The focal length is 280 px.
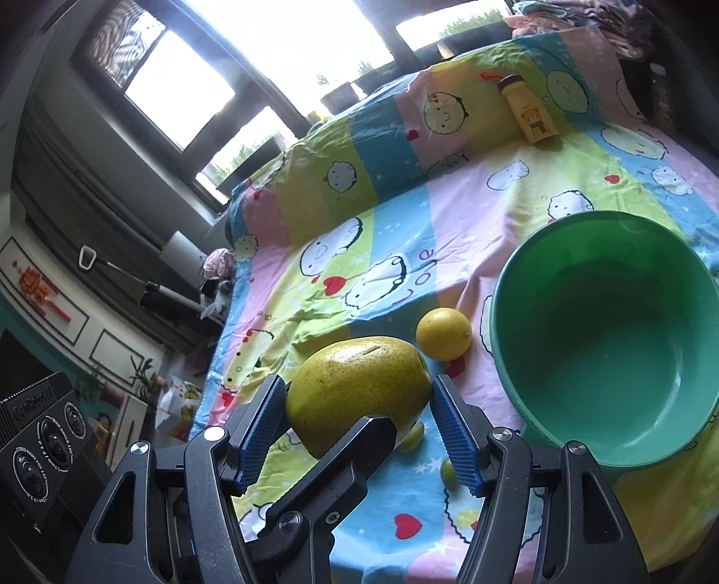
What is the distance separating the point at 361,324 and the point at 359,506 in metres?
0.213

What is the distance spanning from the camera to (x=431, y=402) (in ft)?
0.367

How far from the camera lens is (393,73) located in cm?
89.3

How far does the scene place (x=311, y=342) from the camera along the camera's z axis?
15.12 inches

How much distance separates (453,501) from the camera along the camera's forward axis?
0.180 metres

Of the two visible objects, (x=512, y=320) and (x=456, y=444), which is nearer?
(x=456, y=444)

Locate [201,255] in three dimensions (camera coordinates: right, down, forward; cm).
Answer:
(-74.9, -25.2, 117.1)

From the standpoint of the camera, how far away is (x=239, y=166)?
122.7 cm

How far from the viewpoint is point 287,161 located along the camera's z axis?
0.623 m

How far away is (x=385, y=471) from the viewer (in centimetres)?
23.5

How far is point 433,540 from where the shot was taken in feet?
0.536

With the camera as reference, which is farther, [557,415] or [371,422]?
[557,415]

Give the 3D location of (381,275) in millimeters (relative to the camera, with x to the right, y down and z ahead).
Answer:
(35, -46, 397)

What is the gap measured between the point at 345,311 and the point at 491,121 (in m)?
0.469

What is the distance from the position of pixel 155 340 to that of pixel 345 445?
2.768 metres

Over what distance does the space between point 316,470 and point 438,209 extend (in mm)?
418

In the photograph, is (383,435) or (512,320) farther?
(512,320)
